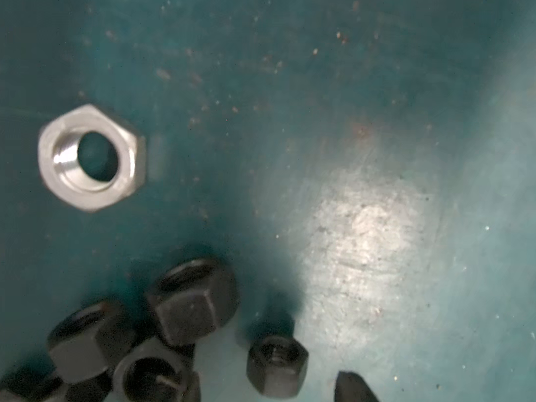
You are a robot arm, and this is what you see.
width of the single small black nut at pixel (x=276, y=367)?
I'd put it at 0.019 metres.
Roughly how far is the single small black nut at pixel (x=276, y=367) from the teal desktop at pixel (x=440, y=71) in the actual scene?
Around 0.096 metres.
Checking: how far is the teal desktop at pixel (x=440, y=71) from my camera right now?
Roughly 0.099 metres from the viewpoint.
